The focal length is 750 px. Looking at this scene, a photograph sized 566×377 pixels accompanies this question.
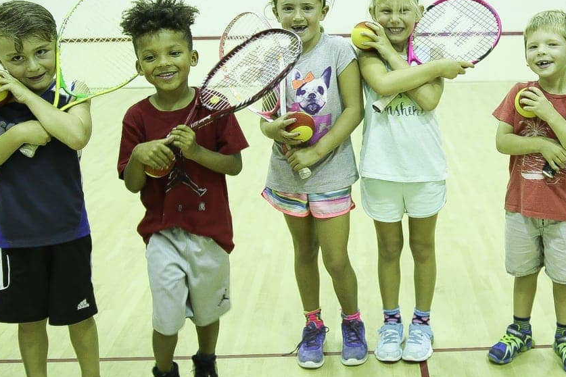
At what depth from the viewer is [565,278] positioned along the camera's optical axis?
1.81 metres

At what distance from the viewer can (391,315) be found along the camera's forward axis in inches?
81.7

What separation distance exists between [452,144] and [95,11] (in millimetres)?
2875

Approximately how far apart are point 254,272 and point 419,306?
2.67ft

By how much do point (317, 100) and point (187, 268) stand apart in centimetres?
49

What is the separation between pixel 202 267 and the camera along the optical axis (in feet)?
5.71

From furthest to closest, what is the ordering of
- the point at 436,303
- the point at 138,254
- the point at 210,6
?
the point at 210,6 → the point at 138,254 → the point at 436,303

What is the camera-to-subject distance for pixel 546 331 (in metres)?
2.12

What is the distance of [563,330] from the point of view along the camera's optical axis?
76.7 inches

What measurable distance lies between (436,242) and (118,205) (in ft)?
4.73

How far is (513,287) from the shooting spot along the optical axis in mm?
2242

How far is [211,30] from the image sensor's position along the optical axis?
577 centimetres

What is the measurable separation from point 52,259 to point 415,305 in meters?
0.99

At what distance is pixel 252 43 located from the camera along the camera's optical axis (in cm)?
164

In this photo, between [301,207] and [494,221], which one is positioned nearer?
[301,207]

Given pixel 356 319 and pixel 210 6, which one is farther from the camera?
pixel 210 6

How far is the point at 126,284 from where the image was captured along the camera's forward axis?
106 inches

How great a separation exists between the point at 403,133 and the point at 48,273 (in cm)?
87

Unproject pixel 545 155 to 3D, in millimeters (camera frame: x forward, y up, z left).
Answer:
(1720, 78, -623)

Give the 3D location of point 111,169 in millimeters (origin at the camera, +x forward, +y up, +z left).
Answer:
(4009, 101, 854)

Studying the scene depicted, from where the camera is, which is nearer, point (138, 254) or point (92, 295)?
point (92, 295)

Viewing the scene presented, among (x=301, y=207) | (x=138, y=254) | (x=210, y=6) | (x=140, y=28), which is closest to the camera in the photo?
(x=140, y=28)

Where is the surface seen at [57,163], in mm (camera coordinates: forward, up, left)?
(1737, 57, 481)
